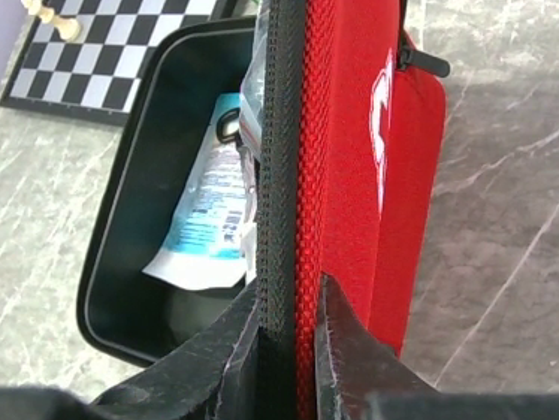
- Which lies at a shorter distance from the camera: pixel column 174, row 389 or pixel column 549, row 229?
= pixel column 174, row 389
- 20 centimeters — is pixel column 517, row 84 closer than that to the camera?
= no
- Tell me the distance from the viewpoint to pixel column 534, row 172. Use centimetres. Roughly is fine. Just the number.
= 37
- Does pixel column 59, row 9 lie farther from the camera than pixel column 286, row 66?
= yes
